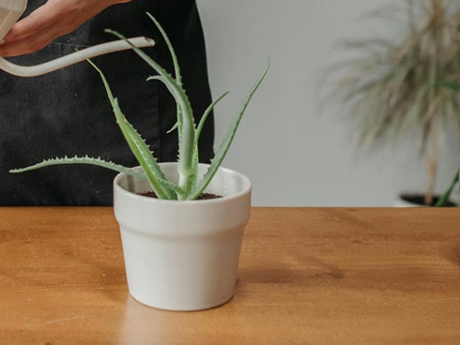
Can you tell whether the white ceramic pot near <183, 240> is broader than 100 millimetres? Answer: yes
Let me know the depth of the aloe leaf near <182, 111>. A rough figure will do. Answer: 109 centimetres
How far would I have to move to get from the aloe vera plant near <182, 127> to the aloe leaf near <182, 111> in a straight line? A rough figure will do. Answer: 3 centimetres
